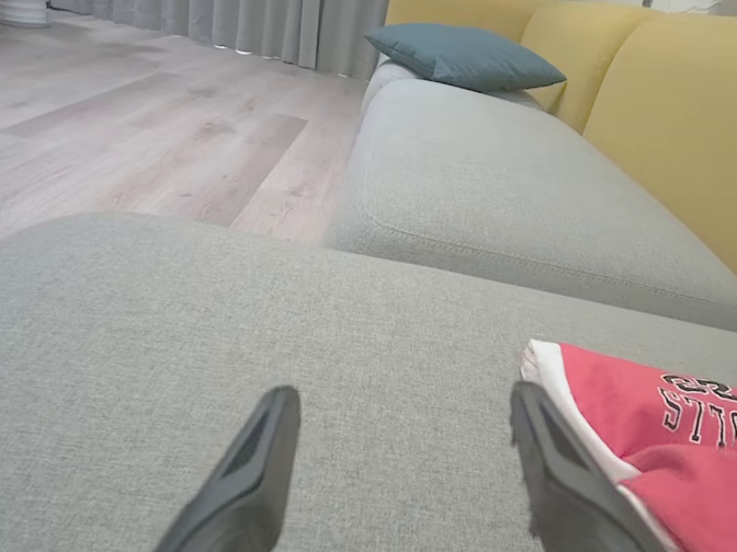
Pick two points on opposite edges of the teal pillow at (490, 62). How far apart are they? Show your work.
Actual size: about 64.7 cm
Edge pixels: (368, 33), (563, 80)
Size in pixels = sqrt((563 - 368)^2 + (80 - 33)^2) = 201 px
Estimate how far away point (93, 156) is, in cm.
144.7
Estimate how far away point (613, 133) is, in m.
1.339
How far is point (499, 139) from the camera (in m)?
0.970
